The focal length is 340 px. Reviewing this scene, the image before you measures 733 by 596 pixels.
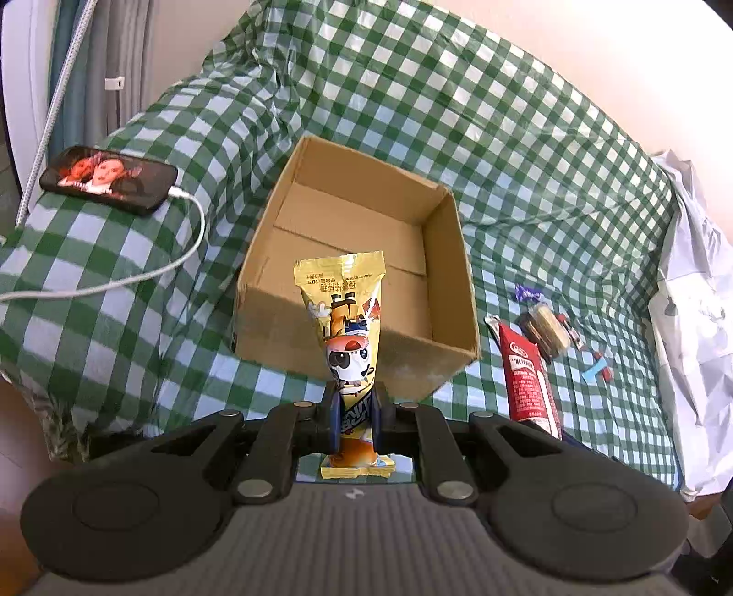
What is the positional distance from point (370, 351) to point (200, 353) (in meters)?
0.324

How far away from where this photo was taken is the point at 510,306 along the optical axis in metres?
0.654

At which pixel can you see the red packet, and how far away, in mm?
(526, 375), 214 mm

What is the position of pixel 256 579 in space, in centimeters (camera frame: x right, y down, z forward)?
(-1.4, 3.9, 3.6)

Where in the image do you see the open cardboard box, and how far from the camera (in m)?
[274, 316], 0.334 m

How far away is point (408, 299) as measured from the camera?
52.4 centimetres

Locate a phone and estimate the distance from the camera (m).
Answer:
(109, 179), 0.265 m

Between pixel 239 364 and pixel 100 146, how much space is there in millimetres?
331

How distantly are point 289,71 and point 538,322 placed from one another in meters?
0.725

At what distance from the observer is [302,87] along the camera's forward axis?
22.40 inches

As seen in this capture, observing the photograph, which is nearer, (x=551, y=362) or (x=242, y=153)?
(x=242, y=153)

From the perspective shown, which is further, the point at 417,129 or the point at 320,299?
the point at 417,129

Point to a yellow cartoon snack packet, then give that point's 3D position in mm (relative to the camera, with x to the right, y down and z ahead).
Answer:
(347,321), at (-3, 6, 128)

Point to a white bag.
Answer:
(696,298)

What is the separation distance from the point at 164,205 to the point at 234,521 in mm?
353

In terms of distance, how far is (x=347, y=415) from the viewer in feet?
0.421

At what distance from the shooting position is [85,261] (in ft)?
0.751

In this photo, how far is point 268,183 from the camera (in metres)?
0.596

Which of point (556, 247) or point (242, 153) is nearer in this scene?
point (242, 153)

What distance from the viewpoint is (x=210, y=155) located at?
391mm

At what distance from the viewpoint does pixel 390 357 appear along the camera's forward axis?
0.376 metres

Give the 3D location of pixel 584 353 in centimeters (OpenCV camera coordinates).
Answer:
(53.3, 11.0, 66.4)
